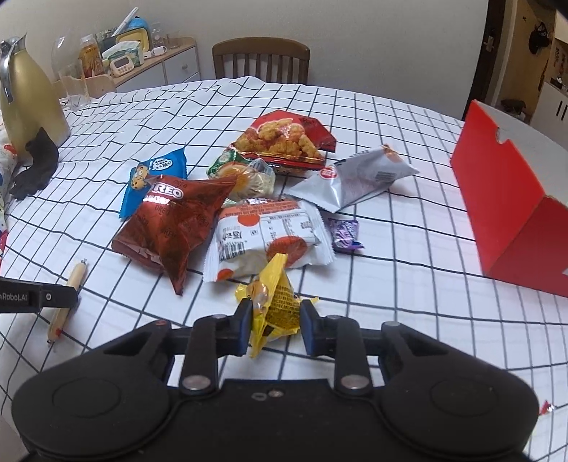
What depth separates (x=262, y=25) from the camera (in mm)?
903

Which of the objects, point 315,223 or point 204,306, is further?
point 315,223

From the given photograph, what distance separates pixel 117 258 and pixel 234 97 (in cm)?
38.3

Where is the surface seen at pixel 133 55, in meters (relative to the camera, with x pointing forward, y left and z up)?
(0.663, 0.504, 0.605)

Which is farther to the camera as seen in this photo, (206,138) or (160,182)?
(206,138)

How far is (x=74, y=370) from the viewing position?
1.85 inches

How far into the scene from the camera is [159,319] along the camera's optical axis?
0.181 m

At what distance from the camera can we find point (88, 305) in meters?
0.182

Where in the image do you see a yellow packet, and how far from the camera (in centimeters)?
(273, 303), 13.3 centimeters

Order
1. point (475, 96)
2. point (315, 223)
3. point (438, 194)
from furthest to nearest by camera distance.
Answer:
1. point (475, 96)
2. point (438, 194)
3. point (315, 223)

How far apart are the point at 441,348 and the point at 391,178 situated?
0.756 ft

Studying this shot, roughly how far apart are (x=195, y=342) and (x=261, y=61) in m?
1.228

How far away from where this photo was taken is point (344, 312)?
190 mm

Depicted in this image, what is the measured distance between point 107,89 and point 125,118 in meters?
0.296

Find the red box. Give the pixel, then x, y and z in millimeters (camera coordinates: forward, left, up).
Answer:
(506, 209), at (184, -205, 22)

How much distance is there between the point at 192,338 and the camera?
0.253 feet

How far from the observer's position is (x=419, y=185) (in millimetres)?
296

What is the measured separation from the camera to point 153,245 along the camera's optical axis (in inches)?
7.12

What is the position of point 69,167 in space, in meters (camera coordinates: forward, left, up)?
(0.329, 0.349, 0.108)
